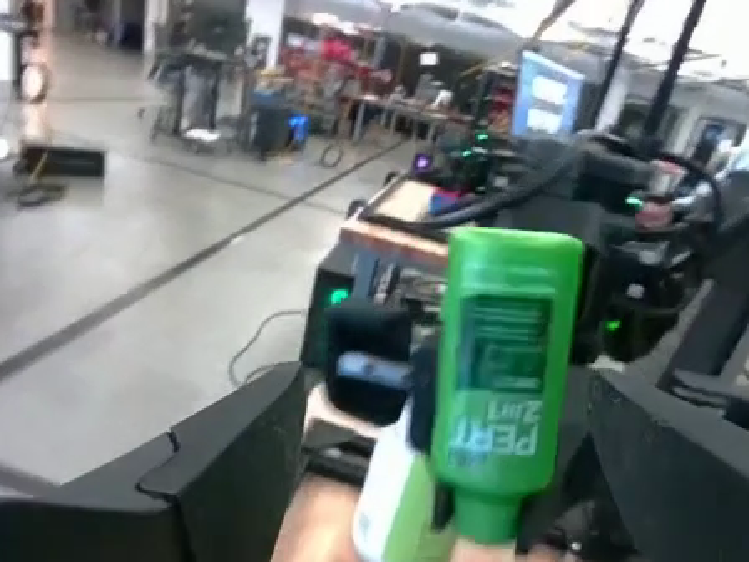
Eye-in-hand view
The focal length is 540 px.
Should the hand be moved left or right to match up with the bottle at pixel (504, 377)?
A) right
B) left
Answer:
A) right
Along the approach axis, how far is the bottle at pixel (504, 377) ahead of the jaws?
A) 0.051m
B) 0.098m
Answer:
A) 0.051m
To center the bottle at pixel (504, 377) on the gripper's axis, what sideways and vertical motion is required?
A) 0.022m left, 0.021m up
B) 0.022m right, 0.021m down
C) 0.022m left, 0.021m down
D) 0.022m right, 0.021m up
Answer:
B) 0.022m right, 0.021m down
